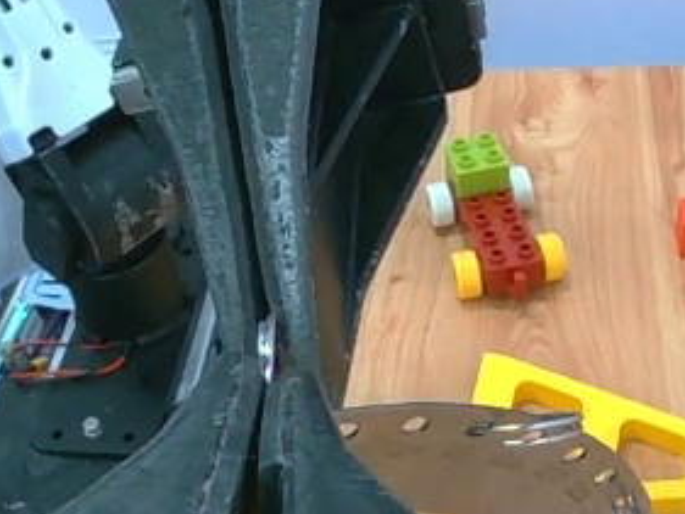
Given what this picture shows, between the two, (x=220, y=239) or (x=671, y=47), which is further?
(x=671, y=47)

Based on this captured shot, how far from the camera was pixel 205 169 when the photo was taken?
0.158 m

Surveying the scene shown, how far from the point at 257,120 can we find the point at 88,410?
1.438ft

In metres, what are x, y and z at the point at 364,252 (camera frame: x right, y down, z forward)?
(0.004, -0.001, 0.183)

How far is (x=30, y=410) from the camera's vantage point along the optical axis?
572mm

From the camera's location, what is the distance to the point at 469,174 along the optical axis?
0.619 metres

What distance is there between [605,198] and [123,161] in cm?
30.4

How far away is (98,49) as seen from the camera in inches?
19.83

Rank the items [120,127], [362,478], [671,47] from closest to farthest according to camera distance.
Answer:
[362,478] < [120,127] < [671,47]

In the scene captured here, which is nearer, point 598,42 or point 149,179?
point 149,179

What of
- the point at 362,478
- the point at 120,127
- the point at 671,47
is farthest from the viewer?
the point at 671,47

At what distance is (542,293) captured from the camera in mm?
598

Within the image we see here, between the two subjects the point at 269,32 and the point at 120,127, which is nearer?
the point at 269,32

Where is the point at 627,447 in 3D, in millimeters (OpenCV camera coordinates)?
(138, 92, 512)

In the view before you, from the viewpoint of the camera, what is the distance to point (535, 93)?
0.739 meters

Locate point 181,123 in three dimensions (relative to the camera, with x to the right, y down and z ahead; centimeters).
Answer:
(-2.5, -2.1, 15.9)

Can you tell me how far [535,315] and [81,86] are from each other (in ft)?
0.897

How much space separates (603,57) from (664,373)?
12.93 inches

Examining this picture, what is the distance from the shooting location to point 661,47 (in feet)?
2.576

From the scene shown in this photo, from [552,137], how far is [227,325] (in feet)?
1.883

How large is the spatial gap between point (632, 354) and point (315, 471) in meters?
0.486

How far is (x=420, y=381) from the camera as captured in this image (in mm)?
562

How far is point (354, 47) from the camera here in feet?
0.608
